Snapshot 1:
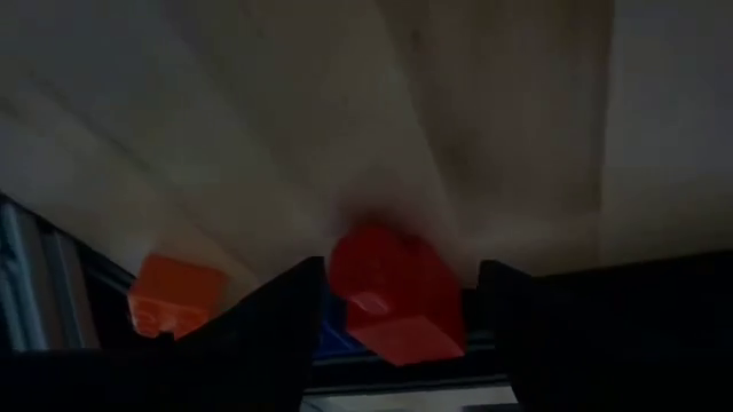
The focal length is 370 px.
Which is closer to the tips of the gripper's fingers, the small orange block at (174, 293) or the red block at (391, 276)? the red block
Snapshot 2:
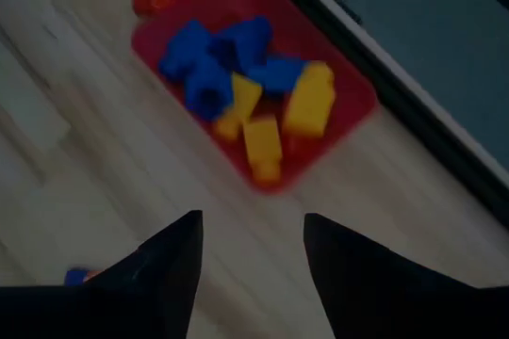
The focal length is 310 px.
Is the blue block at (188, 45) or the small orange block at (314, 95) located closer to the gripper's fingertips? the small orange block
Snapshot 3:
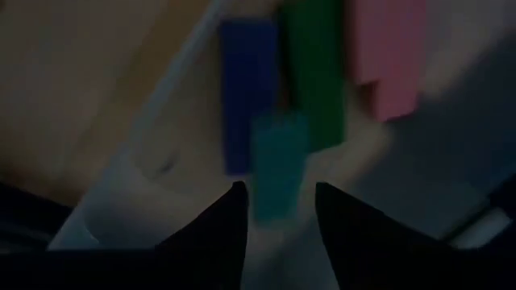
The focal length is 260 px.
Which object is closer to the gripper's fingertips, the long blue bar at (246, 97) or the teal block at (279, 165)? the teal block
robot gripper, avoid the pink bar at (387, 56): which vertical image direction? down
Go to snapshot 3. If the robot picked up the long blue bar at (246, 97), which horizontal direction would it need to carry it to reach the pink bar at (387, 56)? right
